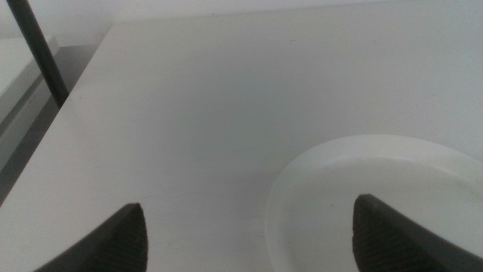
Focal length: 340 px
forward reach from the fingertips to the dark pole (mm): 278
hand-cam up/down offset from the gripper axis to the dark pole (mm): up: 35
